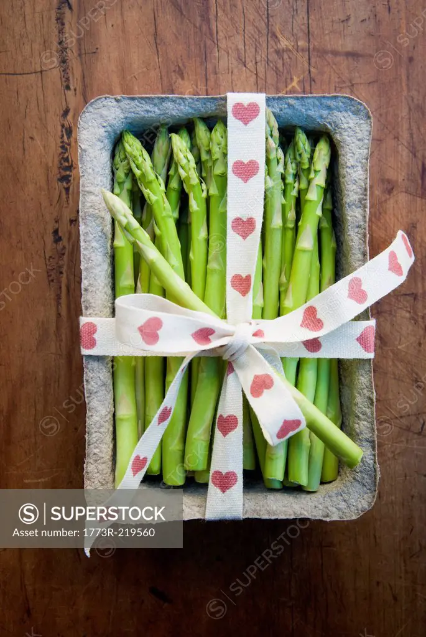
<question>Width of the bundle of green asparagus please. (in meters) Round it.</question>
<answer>It measures about 0.11m.</answer>
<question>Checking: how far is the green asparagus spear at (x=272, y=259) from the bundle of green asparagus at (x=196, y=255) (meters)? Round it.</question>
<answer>Approximately 0.04m.</answer>
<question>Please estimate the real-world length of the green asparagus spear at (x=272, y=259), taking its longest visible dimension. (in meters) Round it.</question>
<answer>around 0.20m</answer>
